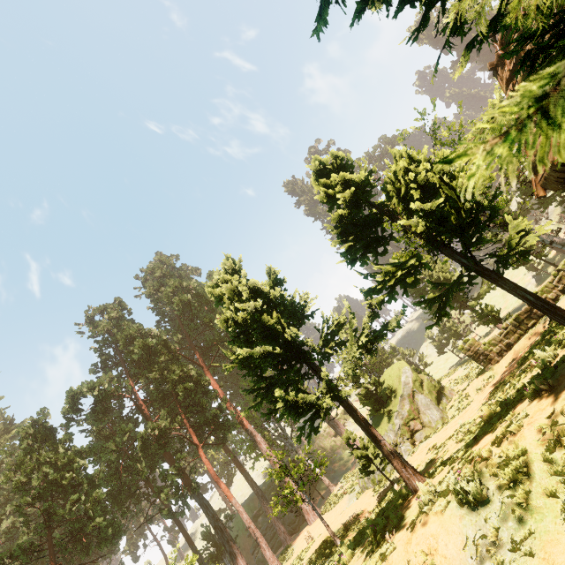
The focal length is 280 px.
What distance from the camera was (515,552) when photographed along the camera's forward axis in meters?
4.14

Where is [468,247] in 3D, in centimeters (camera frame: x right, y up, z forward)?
(456, 86, 693)

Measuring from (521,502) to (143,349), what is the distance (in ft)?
119

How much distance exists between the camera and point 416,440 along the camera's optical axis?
19219mm

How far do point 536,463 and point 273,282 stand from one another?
30.0 feet

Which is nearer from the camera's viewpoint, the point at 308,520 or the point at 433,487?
the point at 433,487

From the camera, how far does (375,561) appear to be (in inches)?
243

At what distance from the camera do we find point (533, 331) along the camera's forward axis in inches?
663

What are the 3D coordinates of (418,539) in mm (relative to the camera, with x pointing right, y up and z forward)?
(2646, -5024, 5516)

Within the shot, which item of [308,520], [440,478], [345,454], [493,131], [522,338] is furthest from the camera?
[345,454]

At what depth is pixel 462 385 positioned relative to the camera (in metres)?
23.5

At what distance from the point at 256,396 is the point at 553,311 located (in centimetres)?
901

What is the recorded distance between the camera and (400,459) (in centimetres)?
856

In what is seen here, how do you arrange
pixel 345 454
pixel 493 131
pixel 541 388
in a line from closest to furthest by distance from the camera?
pixel 493 131
pixel 541 388
pixel 345 454

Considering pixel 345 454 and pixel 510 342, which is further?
pixel 345 454

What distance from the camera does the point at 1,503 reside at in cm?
3559

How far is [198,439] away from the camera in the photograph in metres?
29.4

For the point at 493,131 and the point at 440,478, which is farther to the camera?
the point at 440,478

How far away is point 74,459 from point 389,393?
26052mm

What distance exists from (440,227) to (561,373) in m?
4.27

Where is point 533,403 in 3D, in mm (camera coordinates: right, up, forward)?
(5459, -2619, 6141)

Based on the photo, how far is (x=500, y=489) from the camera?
4.93 m

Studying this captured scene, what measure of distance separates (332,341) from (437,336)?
131 ft
